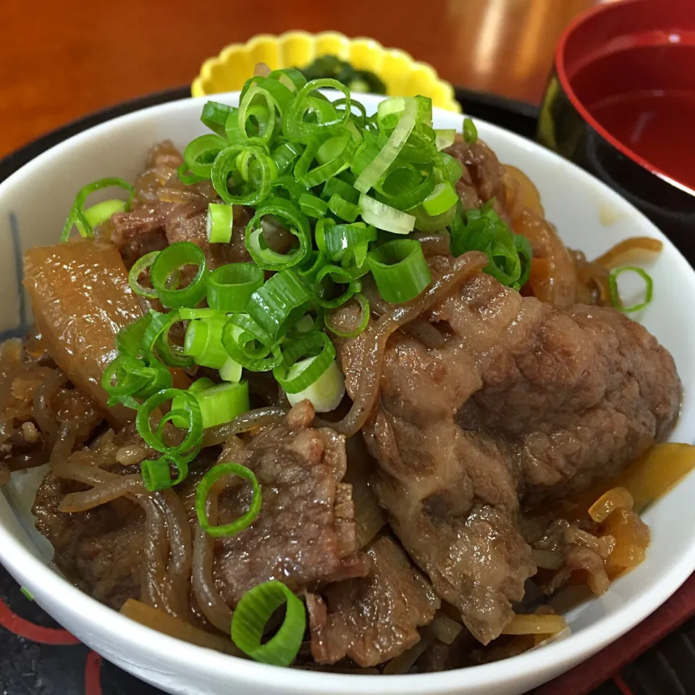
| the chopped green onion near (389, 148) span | 1.9cm |
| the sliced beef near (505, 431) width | 5.5cm |
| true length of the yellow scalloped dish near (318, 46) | 8.1cm |
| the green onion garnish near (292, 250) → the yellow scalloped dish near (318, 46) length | 17.8cm |
